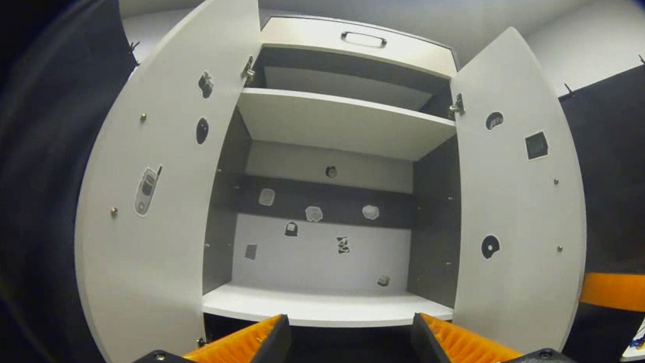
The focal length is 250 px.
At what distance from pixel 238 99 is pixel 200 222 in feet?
0.987

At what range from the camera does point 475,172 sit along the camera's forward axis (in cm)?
40.1

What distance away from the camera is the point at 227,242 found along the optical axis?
0.558 meters

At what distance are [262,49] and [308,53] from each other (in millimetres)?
112

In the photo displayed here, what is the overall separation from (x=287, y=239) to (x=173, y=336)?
1.465 feet

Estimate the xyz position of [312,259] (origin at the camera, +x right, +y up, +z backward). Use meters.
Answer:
(-0.032, -0.236, -0.639)

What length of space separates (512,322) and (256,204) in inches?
25.48

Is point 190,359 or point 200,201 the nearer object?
point 190,359

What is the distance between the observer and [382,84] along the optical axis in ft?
1.953

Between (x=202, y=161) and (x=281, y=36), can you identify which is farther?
(x=281, y=36)

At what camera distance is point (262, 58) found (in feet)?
1.762

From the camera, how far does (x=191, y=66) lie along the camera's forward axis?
0.764 ft

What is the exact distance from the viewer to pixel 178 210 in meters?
0.269

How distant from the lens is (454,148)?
1.643ft

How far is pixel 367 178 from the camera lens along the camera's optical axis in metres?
0.702

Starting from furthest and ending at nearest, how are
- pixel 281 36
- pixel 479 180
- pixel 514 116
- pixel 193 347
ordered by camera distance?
pixel 281 36, pixel 479 180, pixel 514 116, pixel 193 347

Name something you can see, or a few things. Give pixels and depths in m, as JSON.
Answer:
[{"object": "open cabinet", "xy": [332, 125], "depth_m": 0.567}]

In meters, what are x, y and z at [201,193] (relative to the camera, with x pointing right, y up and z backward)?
(-0.181, -0.018, -0.339)
